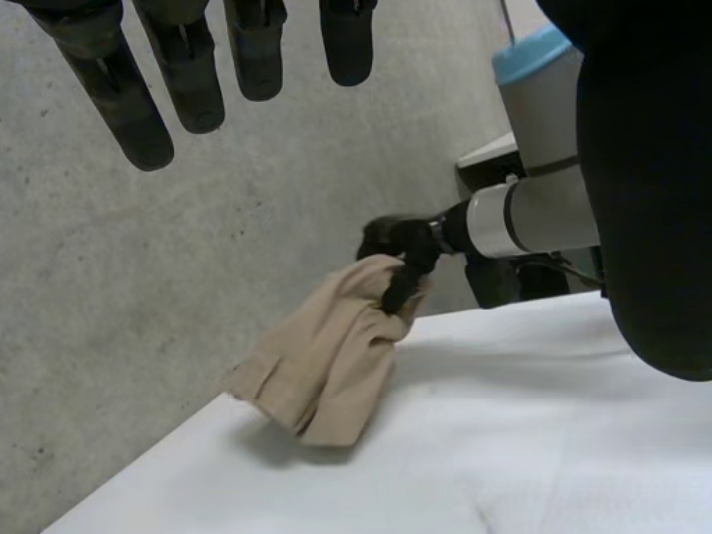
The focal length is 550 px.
Can you tell how far the spot at (257, 130) is from the camera in mm?
1010 millimetres
Can you tell how far the spot at (463, 27) is from the camera in mm?
2026 millimetres
Can you tell how far the spot at (357, 89) is from the camera in mm?
1318 millimetres
